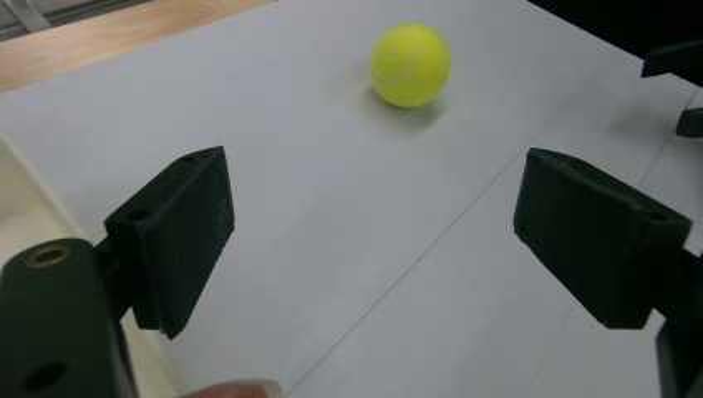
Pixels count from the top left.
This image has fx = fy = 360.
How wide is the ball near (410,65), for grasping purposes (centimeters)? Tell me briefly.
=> 6.3 centimeters, roughly.
